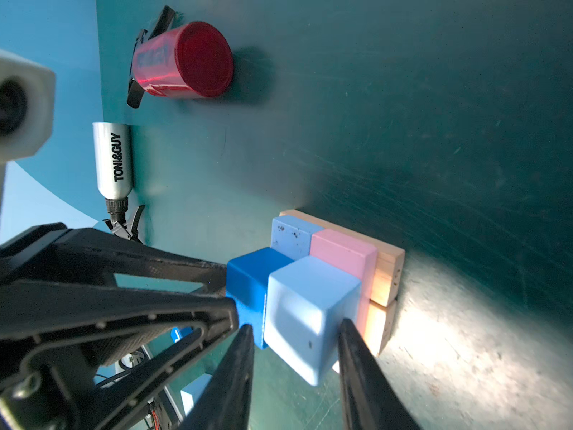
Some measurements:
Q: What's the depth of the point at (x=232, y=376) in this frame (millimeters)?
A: 71 mm from the camera.
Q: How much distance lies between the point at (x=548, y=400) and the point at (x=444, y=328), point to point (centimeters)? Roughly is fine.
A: approx 4 cm
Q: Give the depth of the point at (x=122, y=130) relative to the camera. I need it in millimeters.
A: It's 374 mm away.
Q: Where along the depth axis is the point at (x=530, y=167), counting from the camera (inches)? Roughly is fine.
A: 3 in from the camera.
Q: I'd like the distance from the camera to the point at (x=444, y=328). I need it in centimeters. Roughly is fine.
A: Looks like 11 cm.
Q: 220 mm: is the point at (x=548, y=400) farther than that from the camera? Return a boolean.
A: false
